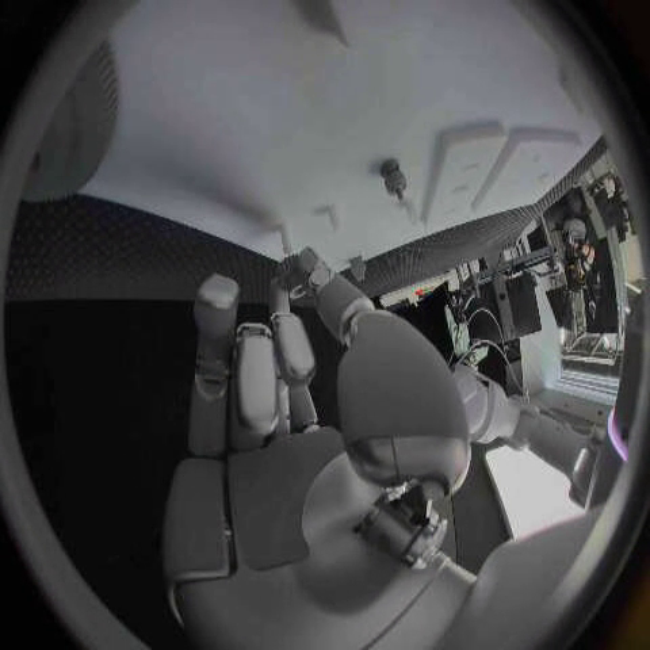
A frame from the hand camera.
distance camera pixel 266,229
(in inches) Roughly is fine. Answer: 5 inches or so.
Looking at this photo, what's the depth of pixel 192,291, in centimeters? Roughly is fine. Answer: Roughly 17 centimeters.
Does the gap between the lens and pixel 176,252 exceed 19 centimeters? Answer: no
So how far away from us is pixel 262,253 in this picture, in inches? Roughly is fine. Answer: Roughly 6 inches.
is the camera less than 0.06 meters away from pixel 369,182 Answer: no
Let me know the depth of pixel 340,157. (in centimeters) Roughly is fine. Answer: It's roughly 9 centimeters from the lens.
